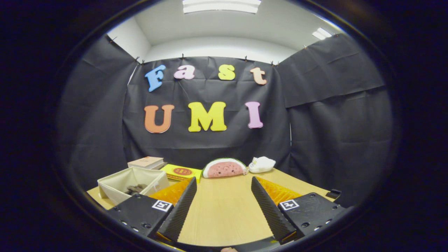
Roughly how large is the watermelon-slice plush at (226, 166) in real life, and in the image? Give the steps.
Real size ≈ 27.9 cm
Opposite edges: (203, 169), (245, 165)
Apparent size = sqrt((245 - 203)^2 + (169 - 165)^2) = 42 px
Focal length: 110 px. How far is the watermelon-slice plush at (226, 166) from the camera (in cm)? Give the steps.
Distance = focal length * real size / apparent size = 110 * 27.9 / 42 = 73.1 cm
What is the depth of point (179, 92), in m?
1.043
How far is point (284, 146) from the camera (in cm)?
108.3
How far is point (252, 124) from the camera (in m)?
1.089
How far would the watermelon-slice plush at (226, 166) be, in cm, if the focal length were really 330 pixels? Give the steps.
Distance = focal length * real size / apparent size = 330 * 27.9 / 42 = 219.2 cm
